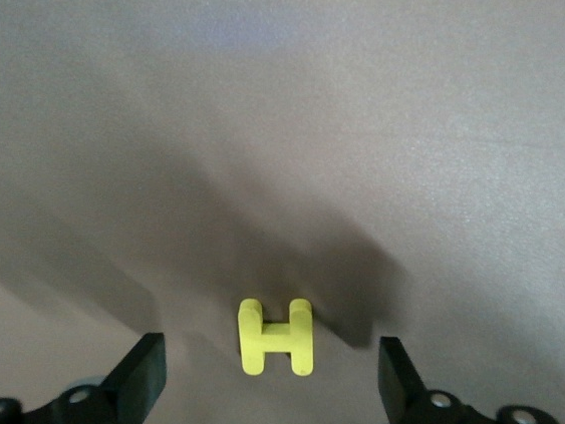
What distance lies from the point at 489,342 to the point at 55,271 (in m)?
0.180

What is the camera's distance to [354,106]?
0.132 metres

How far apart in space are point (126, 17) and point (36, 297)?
11.8 cm

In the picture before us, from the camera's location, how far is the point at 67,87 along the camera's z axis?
0.137 metres

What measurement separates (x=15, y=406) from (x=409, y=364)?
0.114m

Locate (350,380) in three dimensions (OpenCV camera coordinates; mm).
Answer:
(30, 73, 168)

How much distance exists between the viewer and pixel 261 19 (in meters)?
0.126

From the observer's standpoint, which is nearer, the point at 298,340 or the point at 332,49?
the point at 332,49

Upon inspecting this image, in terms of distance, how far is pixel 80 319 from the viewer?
16.7cm

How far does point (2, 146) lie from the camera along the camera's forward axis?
146 mm

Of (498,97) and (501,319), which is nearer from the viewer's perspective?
(498,97)

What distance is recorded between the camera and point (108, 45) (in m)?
0.132

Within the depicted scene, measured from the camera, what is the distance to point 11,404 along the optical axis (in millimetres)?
104

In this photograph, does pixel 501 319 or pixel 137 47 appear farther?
pixel 501 319

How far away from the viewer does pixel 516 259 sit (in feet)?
0.475

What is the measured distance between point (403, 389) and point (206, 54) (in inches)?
4.87

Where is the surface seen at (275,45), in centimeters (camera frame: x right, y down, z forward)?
(-0.2, -5.5, 12.8)

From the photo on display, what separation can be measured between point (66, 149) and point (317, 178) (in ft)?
0.303

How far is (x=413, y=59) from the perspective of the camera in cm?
12.6

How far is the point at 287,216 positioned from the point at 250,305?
0.040 meters

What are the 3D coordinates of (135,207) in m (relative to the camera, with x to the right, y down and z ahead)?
(-0.055, -0.002, 0.149)
